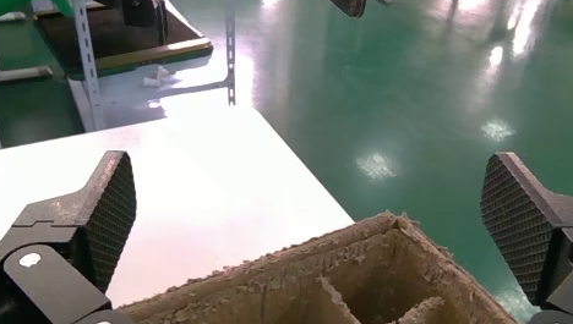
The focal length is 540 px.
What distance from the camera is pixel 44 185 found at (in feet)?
3.028

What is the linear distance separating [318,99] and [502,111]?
0.883 meters

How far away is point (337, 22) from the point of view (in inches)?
135.08

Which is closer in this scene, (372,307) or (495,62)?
(372,307)

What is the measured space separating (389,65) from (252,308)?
2.638 m

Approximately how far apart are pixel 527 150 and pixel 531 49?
1101 millimetres

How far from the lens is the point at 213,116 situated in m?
1.149

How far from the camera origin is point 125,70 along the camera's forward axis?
5.945 feet

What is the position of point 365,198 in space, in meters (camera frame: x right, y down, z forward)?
(0.299, 0.138, 2.056)

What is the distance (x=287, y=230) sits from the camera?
35.34 inches

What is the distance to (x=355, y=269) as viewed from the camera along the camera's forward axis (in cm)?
50.8

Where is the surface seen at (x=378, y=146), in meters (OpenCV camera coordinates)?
(0.399, -0.071, 2.333)

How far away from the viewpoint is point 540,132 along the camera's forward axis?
244.1cm

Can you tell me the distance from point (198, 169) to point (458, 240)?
119.5 cm

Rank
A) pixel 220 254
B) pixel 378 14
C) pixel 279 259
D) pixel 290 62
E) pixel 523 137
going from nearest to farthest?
pixel 279 259 < pixel 220 254 < pixel 523 137 < pixel 290 62 < pixel 378 14

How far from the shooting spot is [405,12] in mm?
3570

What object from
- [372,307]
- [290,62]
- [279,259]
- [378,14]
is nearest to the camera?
[279,259]

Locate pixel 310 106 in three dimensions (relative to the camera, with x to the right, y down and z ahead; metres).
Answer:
(0.113, -0.270, 2.593)

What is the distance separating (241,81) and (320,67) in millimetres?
447

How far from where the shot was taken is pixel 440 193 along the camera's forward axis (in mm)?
2086

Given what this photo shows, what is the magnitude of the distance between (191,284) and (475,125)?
2.266 meters

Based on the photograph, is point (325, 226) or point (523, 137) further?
point (523, 137)
